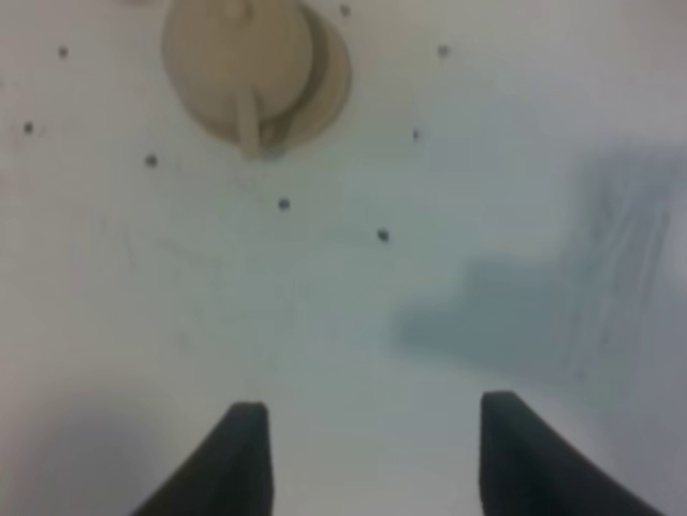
Prompt: please estimate depth for the teapot near (238, 52)
Use centimeters.
Response: 35.7

Prompt: please estimate depth for point (37, 66)
Use centimeters.
Response: 43.3

Prompt: please estimate depth for point (152, 403)
Use centimeters.
Response: 37.9

Prompt: please estimate depth for point (587, 85)
Use centimeters.
Response: 43.0

Prompt: please estimate depth for point (104, 499)
Use centimeters.
Response: 36.5

